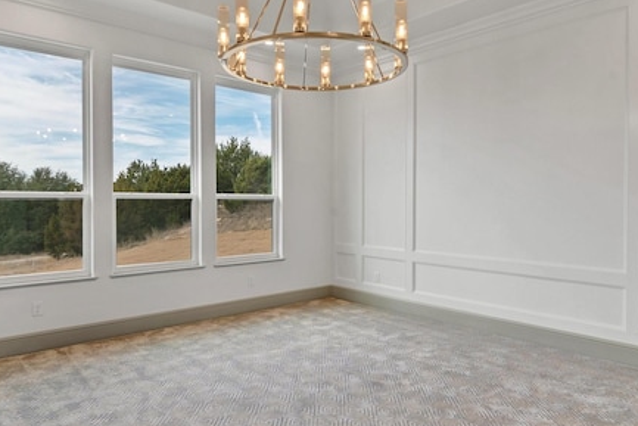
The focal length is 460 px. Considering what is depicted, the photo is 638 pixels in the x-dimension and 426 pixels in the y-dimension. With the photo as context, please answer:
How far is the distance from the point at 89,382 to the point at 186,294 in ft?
5.71

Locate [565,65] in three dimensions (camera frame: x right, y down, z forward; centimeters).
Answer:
(222, -133, 404)

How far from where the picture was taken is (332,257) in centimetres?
641

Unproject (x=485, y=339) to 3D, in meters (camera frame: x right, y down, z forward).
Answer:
(1.62, 1.23, 4.38)

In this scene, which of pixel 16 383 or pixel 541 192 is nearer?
pixel 16 383

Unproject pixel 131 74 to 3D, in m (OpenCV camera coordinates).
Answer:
(-1.93, -1.44, 4.84)

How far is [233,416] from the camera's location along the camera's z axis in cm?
287

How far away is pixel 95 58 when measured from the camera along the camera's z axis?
4501 millimetres

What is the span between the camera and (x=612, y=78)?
12.3 feet

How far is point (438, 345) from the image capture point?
4219 millimetres

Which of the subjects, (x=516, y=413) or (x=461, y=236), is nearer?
(x=516, y=413)

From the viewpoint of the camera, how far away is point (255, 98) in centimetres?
580

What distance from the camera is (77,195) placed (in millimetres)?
4452

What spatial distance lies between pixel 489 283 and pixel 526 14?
8.62 ft

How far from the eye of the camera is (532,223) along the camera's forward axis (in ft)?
14.0

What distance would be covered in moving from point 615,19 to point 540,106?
88 cm

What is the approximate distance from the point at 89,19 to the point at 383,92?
3.23 meters

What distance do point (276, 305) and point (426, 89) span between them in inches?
126

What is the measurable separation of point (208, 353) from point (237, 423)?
1.41 metres

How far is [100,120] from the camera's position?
15.0 ft

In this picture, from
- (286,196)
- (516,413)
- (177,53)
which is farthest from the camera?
(286,196)

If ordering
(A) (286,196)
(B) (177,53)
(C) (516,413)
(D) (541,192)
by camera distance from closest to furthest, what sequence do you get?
(C) (516,413), (D) (541,192), (B) (177,53), (A) (286,196)

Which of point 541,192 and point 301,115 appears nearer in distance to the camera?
point 541,192
